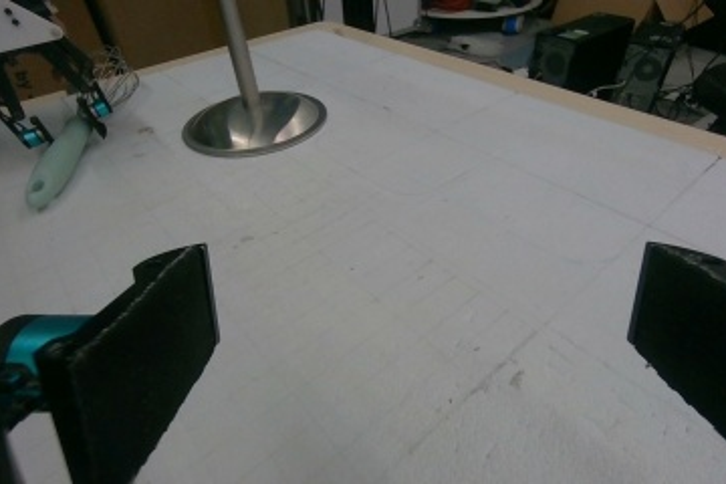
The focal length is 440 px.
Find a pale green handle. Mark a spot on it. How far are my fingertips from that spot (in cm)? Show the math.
Where the fingertips would meet: at (409, 267), depth ≈ 11.2 cm
Pale green handle: at (53, 172), depth ≈ 36.6 cm
Ahead = object depth - fingertip depth = 36.6 - 11.2 = 25.4 cm
Right of the fingertips ≈ -27.9 cm
Down from the fingertips ≈ -6.5 cm
Total distance = √(ahead² + right² + down²) = √(25.4² + (-27.9)² + (-6.5)²) = 38.3 cm
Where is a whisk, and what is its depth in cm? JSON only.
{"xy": [117, 81], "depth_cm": 57.0}
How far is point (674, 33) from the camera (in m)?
1.41
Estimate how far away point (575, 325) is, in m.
0.24
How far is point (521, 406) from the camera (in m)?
0.20
